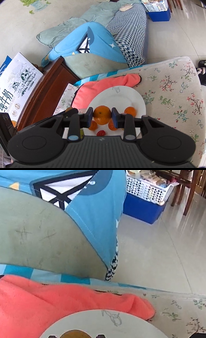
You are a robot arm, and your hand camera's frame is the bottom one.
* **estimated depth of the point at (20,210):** 14.2 in
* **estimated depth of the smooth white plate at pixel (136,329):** 11.7 in
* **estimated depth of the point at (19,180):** 13.1 in
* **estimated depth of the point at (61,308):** 11.6 in
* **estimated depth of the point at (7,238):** 15.2 in
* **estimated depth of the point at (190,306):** 15.6 in
